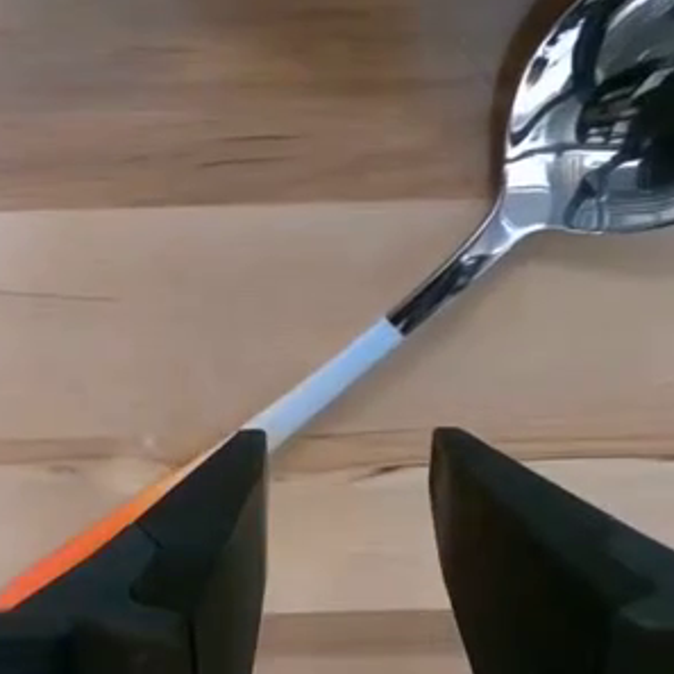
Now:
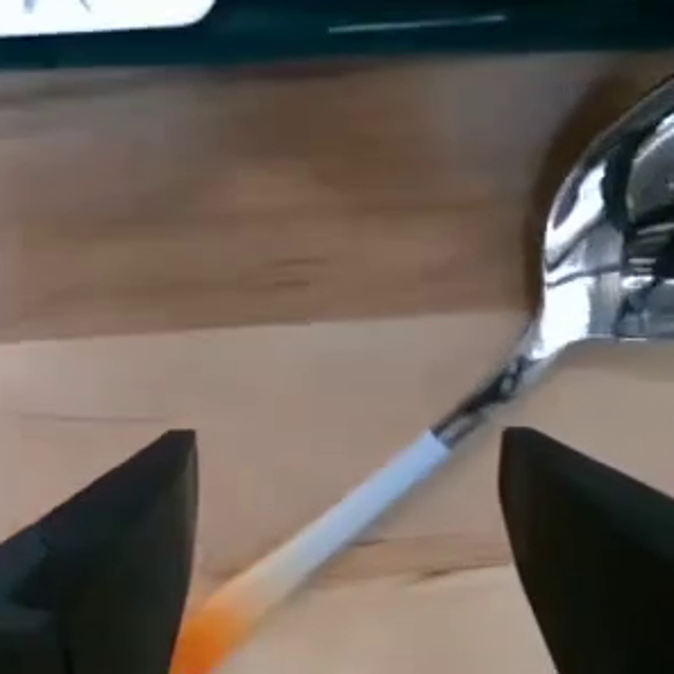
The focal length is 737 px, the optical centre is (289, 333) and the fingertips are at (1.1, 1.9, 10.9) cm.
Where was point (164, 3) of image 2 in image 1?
out of view
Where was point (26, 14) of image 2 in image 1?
out of view
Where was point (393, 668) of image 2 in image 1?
[344, 565]
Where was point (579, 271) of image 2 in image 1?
[541, 147]
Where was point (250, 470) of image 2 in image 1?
[201, 356]
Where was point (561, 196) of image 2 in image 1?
[528, 71]
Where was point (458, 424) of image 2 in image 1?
[413, 311]
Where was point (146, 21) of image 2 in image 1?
out of view
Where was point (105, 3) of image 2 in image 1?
out of view
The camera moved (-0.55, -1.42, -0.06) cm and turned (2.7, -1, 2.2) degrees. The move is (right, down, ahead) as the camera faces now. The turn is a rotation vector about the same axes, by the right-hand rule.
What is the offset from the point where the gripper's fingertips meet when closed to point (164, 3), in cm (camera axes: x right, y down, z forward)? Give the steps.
Same point in image 1: out of view, so can't triangulate
Depth by eye ≈ 10.3 cm
Right of the camera = (x - centre x) · depth / focal length = (164 - 289) · 10.3 / 737 = -1.7 cm
Down from the camera = (y - centre y) · depth / focal length = (3 - 333) · 10.3 / 737 = -4.6 cm
Offset = (right, down, depth) - fingertips = (-1.7, -4.6, 10.3) - (1.1, 1.9, 10.9) = (-2.8, -6.5, -0.6) cm
Between the fingers? no
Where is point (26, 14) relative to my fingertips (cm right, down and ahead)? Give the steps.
Same point in image 1: out of view, so can't triangulate
Depth by eye ≈ 10.3 cm
Right of the camera = (x - centre x) · depth / focal length = (26 - 289) · 10.3 / 737 = -3.7 cm
Down from the camera = (y - centre y) · depth / focal length = (14 - 333) · 10.3 / 737 = -4.5 cm
Offset = (right, down, depth) - fingertips = (-3.7, -4.5, 10.3) - (1.1, 1.9, 10.9) = (-4.8, -6.4, -0.6) cm
Between the fingers? no
